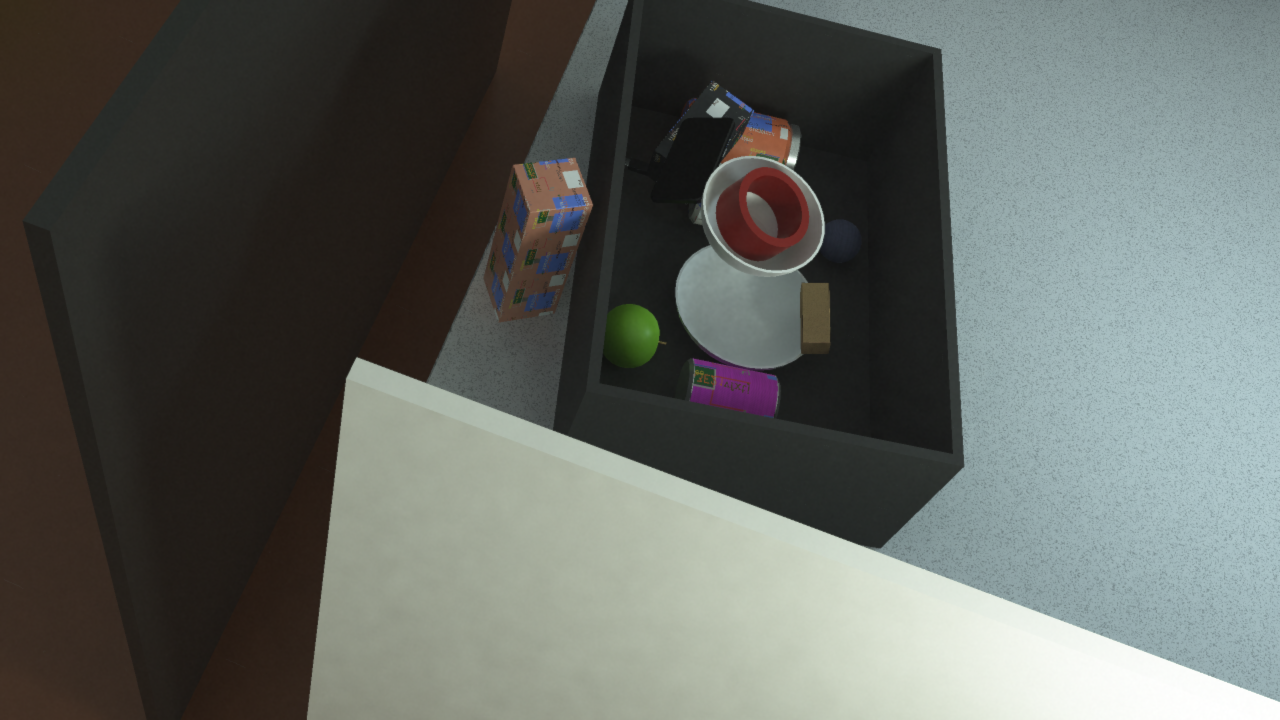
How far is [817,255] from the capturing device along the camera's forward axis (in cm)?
174.1

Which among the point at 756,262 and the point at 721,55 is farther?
the point at 721,55

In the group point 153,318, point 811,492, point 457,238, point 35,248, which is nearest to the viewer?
point 35,248

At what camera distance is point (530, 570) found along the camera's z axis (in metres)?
1.166

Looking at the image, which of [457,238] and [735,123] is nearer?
[735,123]

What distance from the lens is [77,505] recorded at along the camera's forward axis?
226.6 centimetres

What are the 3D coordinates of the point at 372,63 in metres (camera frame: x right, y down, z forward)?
(-0.350, -0.388, 1.726)

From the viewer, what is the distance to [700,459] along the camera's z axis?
1393 mm

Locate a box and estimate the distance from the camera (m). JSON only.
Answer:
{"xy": [536, 238], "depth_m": 1.435}

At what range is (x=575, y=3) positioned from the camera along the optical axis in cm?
317.2

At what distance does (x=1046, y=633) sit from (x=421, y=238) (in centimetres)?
192.3

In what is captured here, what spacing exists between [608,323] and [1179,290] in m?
0.875

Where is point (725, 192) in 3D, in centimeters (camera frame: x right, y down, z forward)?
(9.8, -19.1, 150.6)

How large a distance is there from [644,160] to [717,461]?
522mm

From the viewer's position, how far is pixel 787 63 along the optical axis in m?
1.705

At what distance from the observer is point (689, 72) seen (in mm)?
1733

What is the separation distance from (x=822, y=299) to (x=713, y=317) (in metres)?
0.140

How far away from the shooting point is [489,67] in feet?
9.390
